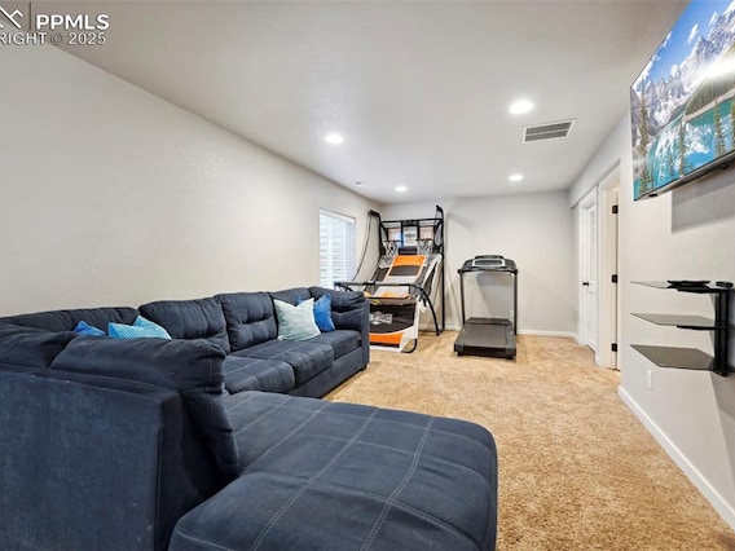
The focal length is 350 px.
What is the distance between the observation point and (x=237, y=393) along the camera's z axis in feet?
5.83

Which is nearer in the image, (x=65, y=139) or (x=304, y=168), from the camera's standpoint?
(x=65, y=139)

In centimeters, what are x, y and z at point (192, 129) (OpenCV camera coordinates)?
(-146, -121, 285)

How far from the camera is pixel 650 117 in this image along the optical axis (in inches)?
78.4

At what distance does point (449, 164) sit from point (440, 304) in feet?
9.71

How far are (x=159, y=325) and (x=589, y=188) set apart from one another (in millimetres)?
4752

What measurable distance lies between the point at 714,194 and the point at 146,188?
3.36 m

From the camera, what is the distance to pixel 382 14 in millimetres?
1763

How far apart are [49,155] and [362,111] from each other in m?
2.11

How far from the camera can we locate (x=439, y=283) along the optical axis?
649 cm

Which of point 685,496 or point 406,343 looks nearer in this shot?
point 685,496

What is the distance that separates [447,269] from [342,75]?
4.68m

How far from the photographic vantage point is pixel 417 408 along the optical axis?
9.24 feet

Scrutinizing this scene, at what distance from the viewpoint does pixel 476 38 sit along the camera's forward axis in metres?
1.96

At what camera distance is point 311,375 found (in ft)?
8.75

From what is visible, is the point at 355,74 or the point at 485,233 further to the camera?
the point at 485,233

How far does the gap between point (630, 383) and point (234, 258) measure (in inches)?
143

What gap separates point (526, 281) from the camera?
608 cm

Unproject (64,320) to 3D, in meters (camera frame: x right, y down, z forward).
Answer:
(-1.59, 0.23, 1.78)

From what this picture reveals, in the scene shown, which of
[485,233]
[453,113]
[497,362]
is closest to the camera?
[453,113]

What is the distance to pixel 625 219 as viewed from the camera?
2956 mm

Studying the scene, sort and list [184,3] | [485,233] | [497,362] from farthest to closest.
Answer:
1. [485,233]
2. [497,362]
3. [184,3]

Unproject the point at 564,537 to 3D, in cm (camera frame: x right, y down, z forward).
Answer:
(83, 110, 148)
